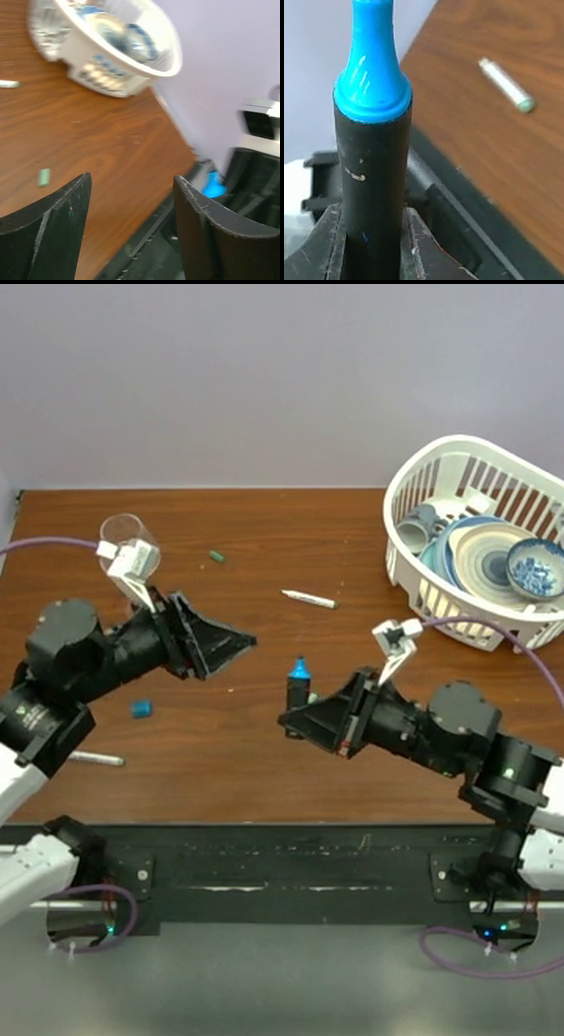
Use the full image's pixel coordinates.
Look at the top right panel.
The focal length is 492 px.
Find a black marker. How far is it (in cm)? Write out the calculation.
Location: (373, 213)
Edge pixels: (338, 152), (407, 152)
Apparent size = 407 − 338 = 69 px
Real size ≈ 1.5 cm
Distance = focal length × real size ÷ apparent size = 492 × 1.5 ÷ 69 = 10.7 cm
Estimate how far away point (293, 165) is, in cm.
48.2
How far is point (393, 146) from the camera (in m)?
0.102
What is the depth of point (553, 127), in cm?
46.1
